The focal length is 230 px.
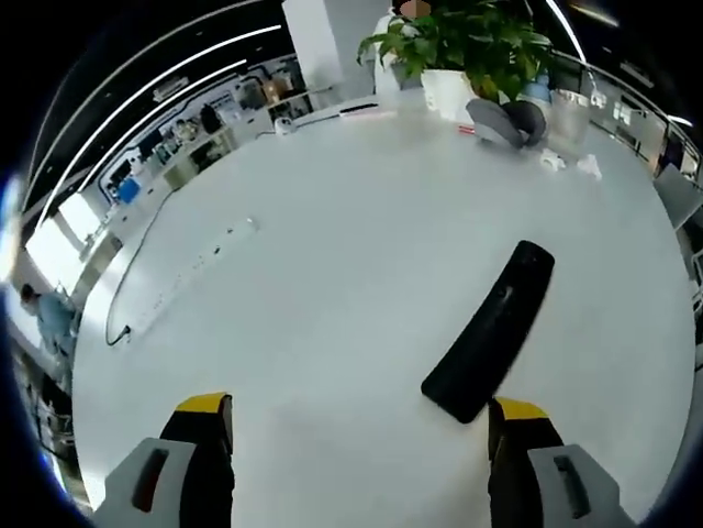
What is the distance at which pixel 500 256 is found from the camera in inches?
6.75

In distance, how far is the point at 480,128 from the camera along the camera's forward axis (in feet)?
0.900

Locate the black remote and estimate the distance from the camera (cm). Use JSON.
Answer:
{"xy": [491, 330], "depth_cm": 12.9}

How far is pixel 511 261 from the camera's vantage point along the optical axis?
157 millimetres

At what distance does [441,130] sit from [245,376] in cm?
48.5

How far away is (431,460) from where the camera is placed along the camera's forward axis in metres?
0.101

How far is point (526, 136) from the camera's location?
10.98 inches

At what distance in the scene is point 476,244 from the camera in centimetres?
18.4

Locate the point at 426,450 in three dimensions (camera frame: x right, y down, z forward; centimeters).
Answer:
(3.6, 9.6, 10.5)

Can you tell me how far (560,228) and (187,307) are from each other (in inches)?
16.66

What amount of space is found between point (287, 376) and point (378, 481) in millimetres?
93

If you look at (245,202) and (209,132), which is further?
(209,132)

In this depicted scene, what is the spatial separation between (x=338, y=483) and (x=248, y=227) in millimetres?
291

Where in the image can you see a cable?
(141, 243)

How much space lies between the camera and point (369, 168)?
0.294m

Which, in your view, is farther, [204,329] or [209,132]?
[209,132]

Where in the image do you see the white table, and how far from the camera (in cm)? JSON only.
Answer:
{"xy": [330, 253], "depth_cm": 20.9}

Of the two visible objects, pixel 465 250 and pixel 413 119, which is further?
pixel 413 119

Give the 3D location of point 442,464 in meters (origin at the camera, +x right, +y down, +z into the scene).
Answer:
(0.044, 0.103, 0.097)

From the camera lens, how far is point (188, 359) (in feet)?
0.556
